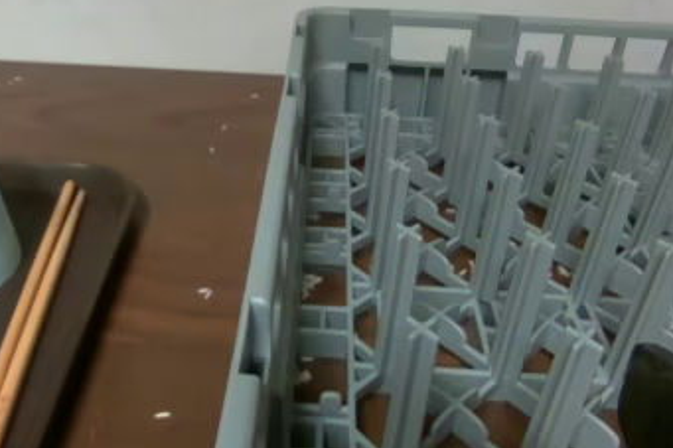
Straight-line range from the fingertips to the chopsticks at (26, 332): 0.26 m.
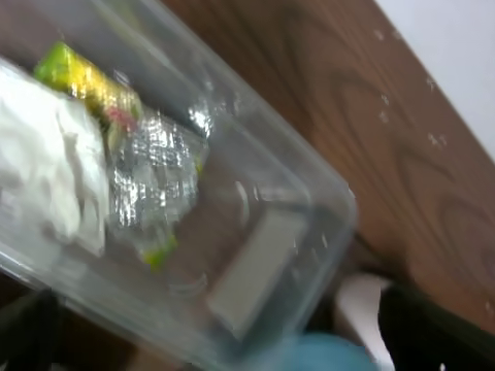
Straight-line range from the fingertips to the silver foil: 0.16 m.
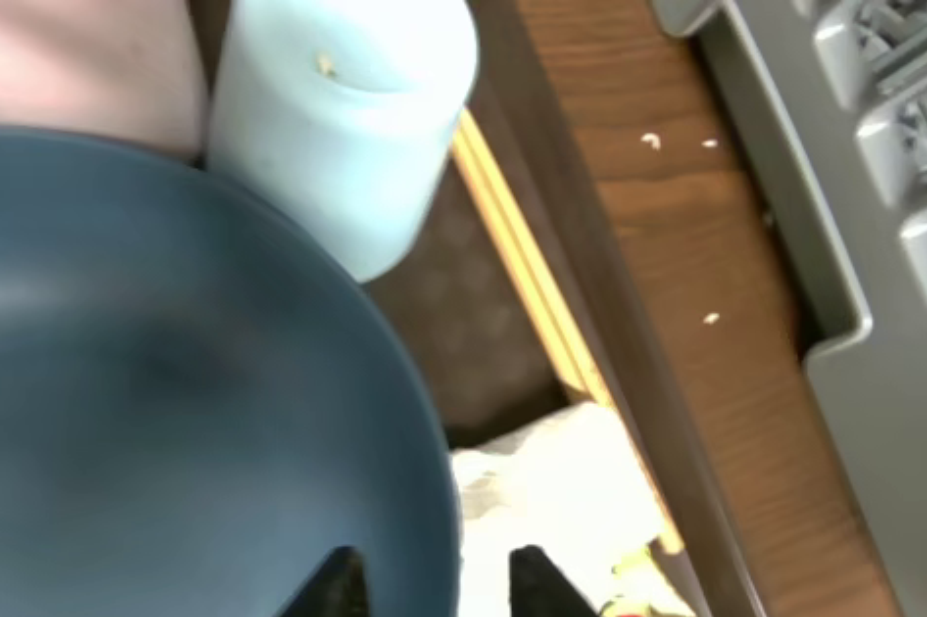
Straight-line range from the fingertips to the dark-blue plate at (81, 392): 0.13 m.
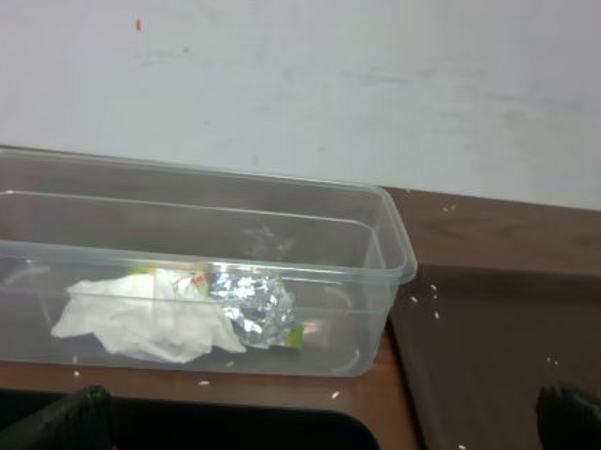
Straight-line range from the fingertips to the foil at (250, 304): 0.18 m.
